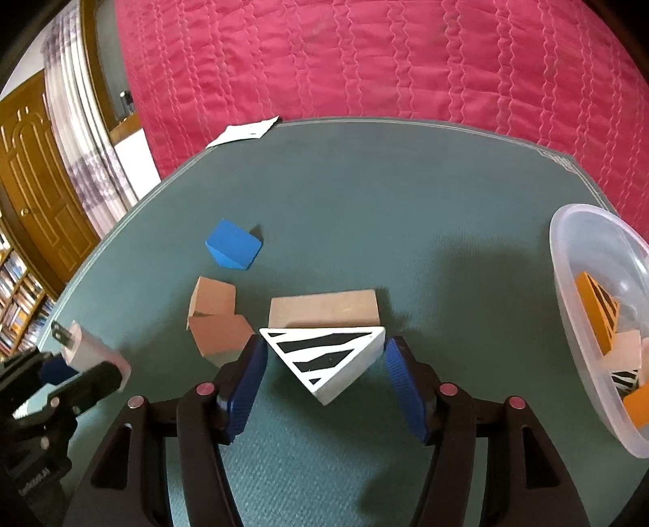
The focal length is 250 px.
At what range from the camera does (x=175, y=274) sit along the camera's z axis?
193 millimetres

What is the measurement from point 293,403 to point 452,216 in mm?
183

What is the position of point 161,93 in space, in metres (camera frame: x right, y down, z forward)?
(-0.485, -0.538, 0.470)

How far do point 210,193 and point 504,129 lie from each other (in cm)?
52.2

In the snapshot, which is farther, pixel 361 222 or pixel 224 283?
pixel 361 222

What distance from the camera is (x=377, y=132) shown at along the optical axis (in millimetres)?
338

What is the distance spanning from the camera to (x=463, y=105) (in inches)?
13.01

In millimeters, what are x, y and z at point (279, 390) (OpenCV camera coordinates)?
(-24, 60, 119)

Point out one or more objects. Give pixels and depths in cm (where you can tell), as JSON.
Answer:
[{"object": "red quilted bed", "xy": [365, 61], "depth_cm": 33.3}, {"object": "blue wedge block", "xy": [235, 245], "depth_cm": 18.1}, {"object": "white paper slip", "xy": [245, 131], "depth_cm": 44.8}, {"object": "clear plastic bowl", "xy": [568, 251]}]

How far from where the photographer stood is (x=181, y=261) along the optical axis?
20.2 cm

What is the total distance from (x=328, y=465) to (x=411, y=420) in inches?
1.97

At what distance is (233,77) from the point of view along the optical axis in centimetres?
41.1

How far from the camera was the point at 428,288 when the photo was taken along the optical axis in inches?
5.75

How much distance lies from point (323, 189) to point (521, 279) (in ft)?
0.643

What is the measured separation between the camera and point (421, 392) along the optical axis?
0.238 ft

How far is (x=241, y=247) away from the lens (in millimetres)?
183

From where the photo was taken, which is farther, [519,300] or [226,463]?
[519,300]

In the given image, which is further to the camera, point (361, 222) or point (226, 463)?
point (361, 222)
